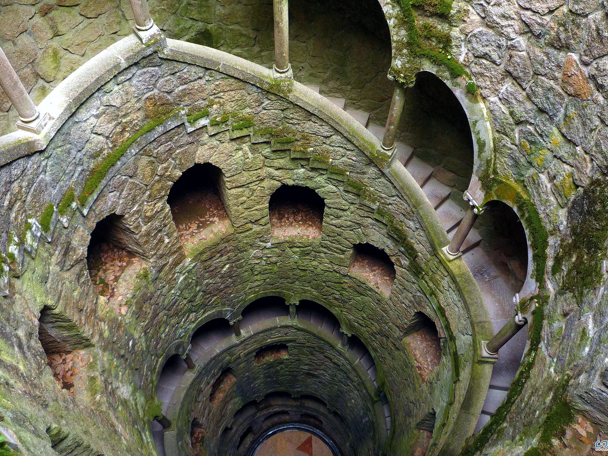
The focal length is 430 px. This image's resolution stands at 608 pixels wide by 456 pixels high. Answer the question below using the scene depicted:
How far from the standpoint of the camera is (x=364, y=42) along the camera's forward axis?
24.1 feet

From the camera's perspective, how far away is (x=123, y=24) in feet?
20.8

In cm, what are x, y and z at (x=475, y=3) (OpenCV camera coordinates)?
(198, -260, 509)

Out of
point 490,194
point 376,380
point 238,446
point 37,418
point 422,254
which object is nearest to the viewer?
point 37,418

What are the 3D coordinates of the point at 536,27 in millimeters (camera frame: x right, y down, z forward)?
(2492, -2154, 4745)

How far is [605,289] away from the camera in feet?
12.8

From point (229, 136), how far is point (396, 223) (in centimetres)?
311

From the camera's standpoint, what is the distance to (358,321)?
31.9 feet

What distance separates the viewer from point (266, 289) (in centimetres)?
989

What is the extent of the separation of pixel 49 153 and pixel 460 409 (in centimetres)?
612

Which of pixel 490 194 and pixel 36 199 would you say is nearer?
pixel 36 199

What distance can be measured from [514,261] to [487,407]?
2329 mm

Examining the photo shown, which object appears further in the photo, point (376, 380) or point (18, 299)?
point (376, 380)

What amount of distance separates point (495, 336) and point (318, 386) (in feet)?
25.2

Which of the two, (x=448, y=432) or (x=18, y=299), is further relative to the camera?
(x=448, y=432)

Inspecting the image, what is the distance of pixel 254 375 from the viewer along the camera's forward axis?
11.6 m

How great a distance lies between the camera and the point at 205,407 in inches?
397

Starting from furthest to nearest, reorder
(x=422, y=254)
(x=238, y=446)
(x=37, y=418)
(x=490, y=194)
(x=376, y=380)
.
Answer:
(x=238, y=446), (x=376, y=380), (x=422, y=254), (x=490, y=194), (x=37, y=418)

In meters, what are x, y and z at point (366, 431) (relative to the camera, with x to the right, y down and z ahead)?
(1.58, 5.17, 11.07)

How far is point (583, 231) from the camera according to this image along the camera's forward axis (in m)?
4.44

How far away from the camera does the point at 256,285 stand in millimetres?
9623

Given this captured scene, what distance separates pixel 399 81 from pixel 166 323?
571 cm

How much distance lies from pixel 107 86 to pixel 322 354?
8.49 m
